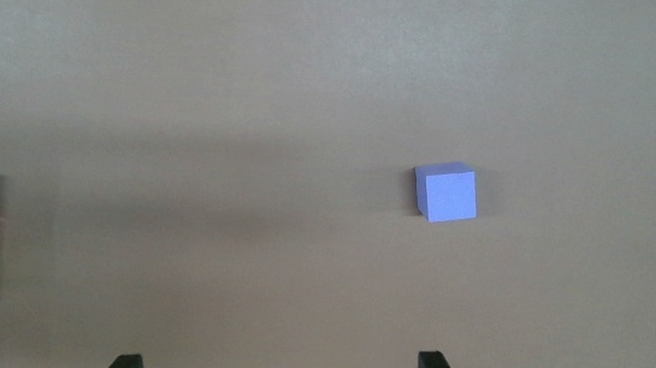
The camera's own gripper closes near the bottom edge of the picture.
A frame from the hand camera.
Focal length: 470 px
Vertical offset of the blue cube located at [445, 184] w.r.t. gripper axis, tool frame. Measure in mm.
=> Up by 19 mm
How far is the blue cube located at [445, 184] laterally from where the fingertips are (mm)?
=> Right by 175 mm
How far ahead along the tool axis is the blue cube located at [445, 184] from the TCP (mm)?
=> About 405 mm
